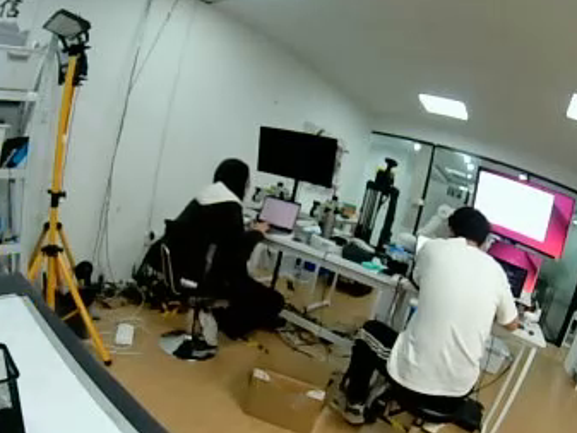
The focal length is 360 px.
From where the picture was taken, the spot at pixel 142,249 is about 2.9 meters away.
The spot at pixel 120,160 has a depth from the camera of 2.6 meters.
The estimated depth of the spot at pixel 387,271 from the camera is 1.9 meters.
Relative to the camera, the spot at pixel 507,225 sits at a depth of 1.8 meters.
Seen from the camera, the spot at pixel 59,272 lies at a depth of 1.7 meters.
